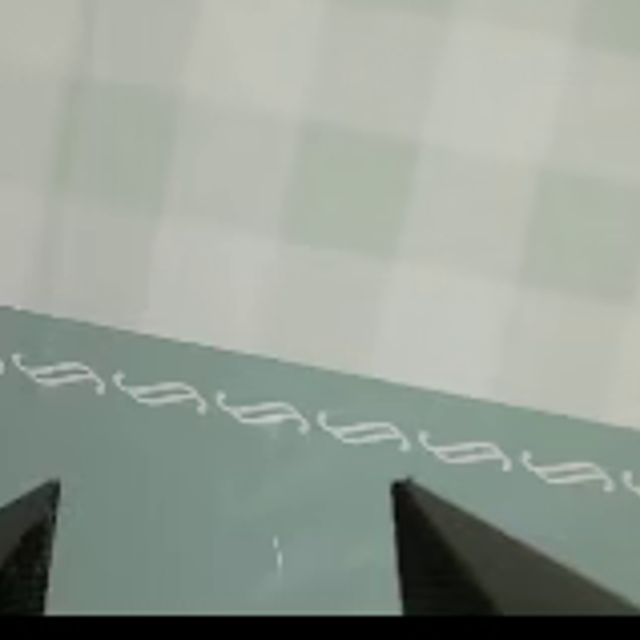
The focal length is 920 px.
### Give me the depth of the spot at pixel <267, 110>.
A) 0.31 m
B) 0.15 m
C) 0.08 m
A) 0.31 m

### What's the camera's distance to the spot at pixel <589, 54>?
A) 0.31 m
B) 0.66 m
C) 0.15 m
A) 0.31 m

### Quick one: depth of the spot at pixel <175, 2>?
A) 0.30 m
B) 0.51 m
A) 0.30 m

### Tell me the distance from the viewpoint to the spot at pixel <146, 243>.
A) 0.15 m
B) 0.31 m
C) 0.07 m
B) 0.31 m

### How far into the scene is the spot at pixel <167, 537>, counting from the camera?
A) 0.32 m
B) 2.35 m
C) 0.62 m
D) 1.21 m
A) 0.32 m

### Work out how far the spot at pixel <303, 211> is from the camera's viewpoint.
A) 0.31 m
B) 1.34 m
C) 0.65 m
A) 0.31 m

